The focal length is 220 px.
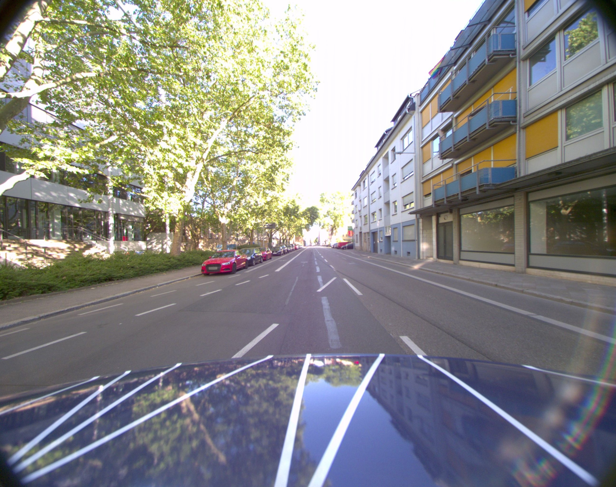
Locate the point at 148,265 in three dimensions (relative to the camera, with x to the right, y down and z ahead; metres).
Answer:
(-8.91, 1.08, 11.99)

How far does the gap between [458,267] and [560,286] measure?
526 cm

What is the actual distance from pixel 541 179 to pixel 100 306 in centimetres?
1487

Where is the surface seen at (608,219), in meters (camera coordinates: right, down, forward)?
(20.68, -1.80, 14.95)

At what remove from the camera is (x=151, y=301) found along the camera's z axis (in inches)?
281

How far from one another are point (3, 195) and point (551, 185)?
17940 millimetres

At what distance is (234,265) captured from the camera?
1280 centimetres

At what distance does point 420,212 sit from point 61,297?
61.6 ft

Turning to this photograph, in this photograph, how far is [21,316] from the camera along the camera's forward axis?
5631mm

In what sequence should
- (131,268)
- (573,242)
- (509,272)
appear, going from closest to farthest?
1. (509,272)
2. (131,268)
3. (573,242)

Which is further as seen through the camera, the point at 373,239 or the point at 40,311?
the point at 373,239

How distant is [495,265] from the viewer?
34.0 feet

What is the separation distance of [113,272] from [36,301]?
3.13m

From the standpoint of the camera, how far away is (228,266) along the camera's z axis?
476 inches

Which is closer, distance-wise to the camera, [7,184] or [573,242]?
[7,184]

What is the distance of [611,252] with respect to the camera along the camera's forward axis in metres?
14.6

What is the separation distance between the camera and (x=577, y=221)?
41.4ft

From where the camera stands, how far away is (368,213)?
33345mm

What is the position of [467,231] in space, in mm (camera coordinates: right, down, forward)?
(9359, -826, 12796)

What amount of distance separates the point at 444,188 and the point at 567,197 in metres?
4.83

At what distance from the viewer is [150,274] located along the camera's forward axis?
38.0 feet

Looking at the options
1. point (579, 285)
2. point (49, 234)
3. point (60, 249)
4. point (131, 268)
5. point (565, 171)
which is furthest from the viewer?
point (49, 234)
